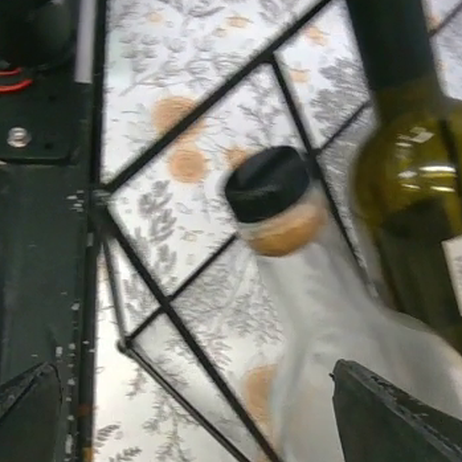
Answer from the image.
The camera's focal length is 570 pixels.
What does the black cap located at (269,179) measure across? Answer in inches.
Maybe 1.0 in.
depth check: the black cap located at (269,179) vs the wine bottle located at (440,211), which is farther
The wine bottle, it's more distant.
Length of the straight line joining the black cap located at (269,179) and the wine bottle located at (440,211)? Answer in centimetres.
9.5 cm
